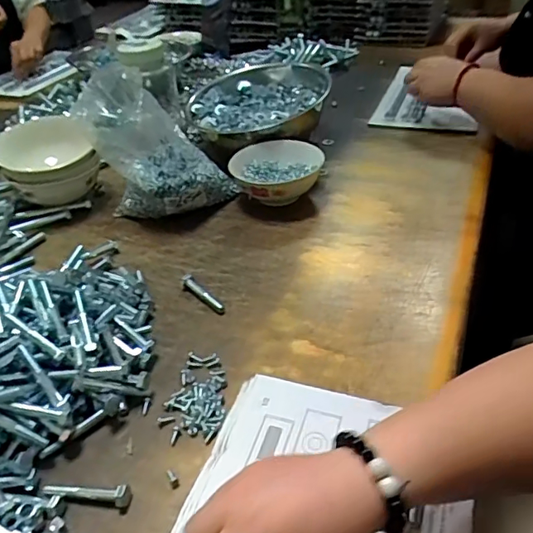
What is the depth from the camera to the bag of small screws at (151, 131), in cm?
71.2
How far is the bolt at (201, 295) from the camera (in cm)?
58.6
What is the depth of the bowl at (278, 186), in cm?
73.4
